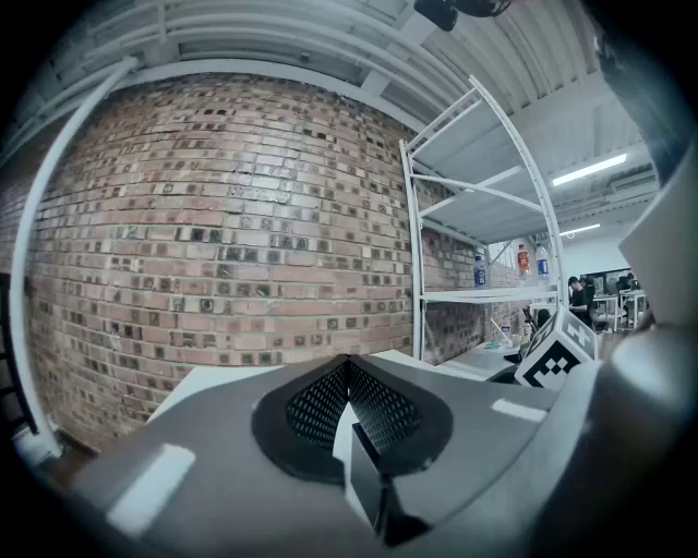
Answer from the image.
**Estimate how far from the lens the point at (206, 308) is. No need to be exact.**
Roughly 44cm.

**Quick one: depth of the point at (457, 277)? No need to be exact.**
Roughly 110cm.

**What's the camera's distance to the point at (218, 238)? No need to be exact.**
Roughly 48cm.

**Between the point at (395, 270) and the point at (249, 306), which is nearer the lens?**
The point at (249, 306).

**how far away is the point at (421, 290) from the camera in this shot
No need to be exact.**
Roughly 79cm.

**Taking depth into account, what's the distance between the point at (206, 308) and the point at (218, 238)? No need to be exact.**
Roughly 25cm.

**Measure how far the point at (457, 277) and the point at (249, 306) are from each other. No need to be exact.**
Roughly 129cm.

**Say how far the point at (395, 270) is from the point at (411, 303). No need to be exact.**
Roughly 20cm.

